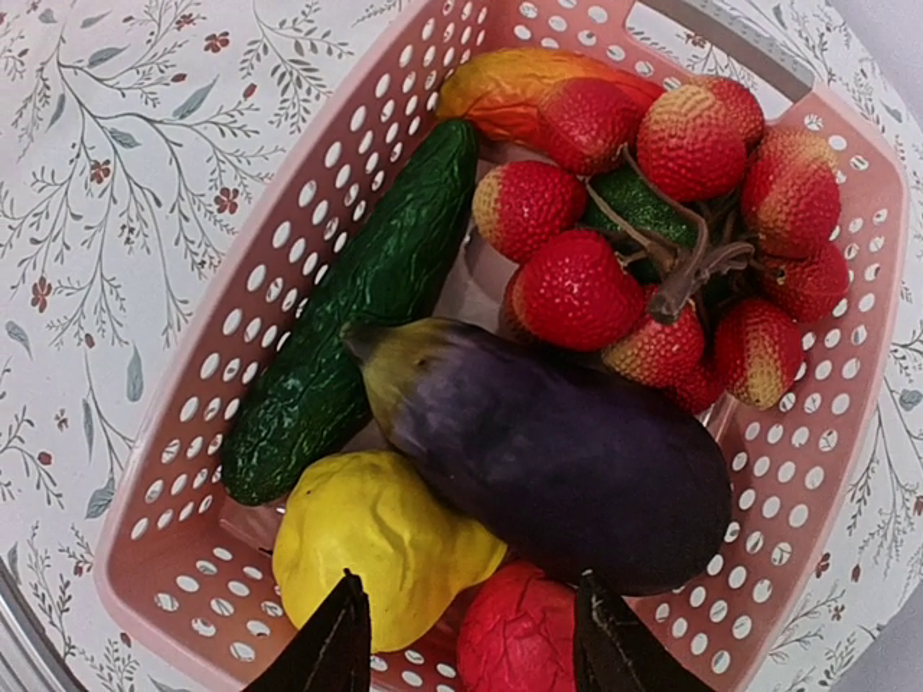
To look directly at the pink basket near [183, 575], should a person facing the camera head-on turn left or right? right
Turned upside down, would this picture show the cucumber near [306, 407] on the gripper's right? yes
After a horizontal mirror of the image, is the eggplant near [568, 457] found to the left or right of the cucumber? left
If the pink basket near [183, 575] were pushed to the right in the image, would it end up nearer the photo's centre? yes
